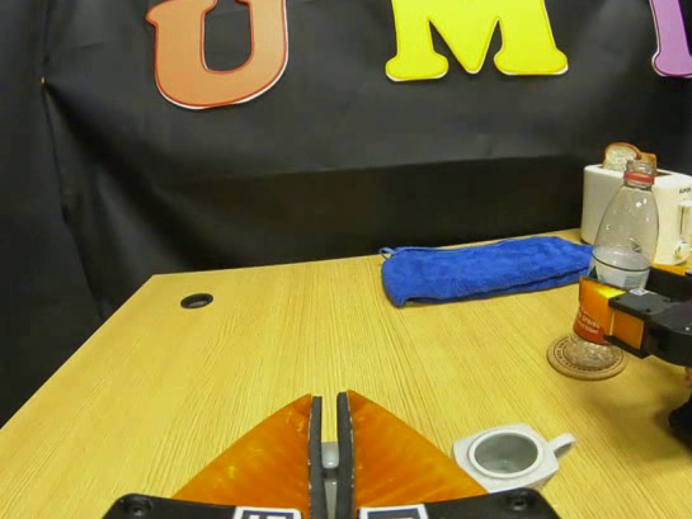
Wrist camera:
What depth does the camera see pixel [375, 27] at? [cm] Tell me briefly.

60.6 cm, roughly.

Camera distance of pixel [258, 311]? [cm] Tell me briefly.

Maybe 56.6 cm.

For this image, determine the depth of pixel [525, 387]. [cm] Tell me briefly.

About 35.3 cm from the camera.

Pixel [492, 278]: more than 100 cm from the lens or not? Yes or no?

no

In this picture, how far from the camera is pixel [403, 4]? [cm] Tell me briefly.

58.1 cm from the camera.

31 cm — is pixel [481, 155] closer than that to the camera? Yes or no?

no

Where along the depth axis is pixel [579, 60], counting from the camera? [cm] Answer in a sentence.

It's 57.7 cm away.

